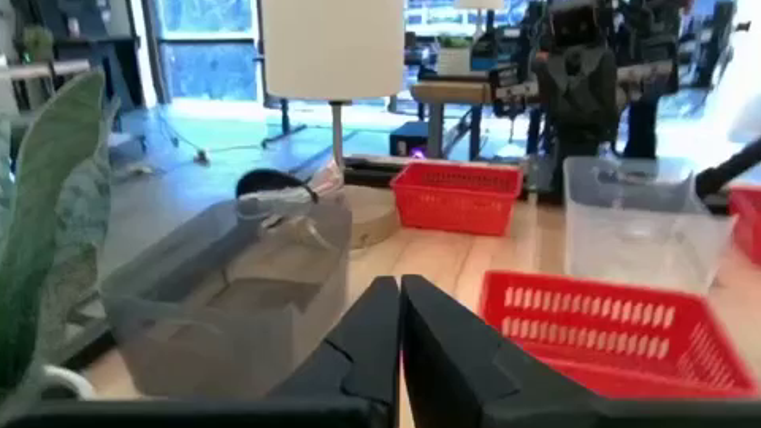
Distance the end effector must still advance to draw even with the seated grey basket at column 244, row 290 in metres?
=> 0.338 m
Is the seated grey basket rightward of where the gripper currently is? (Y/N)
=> N
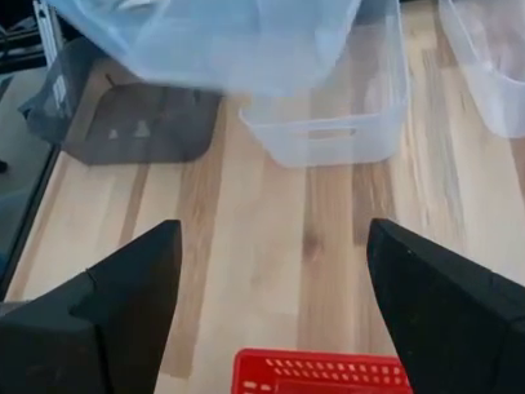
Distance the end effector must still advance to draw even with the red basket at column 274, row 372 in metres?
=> 0.133 m
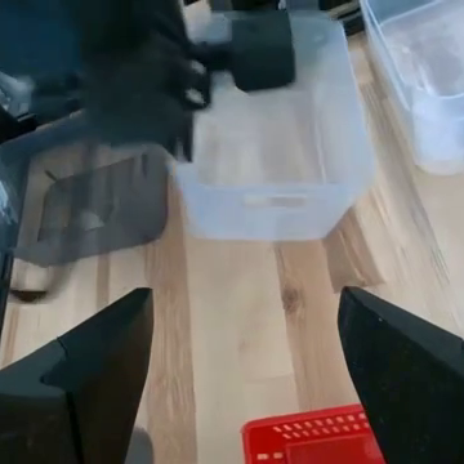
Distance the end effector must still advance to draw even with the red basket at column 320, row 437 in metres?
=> 0.129 m
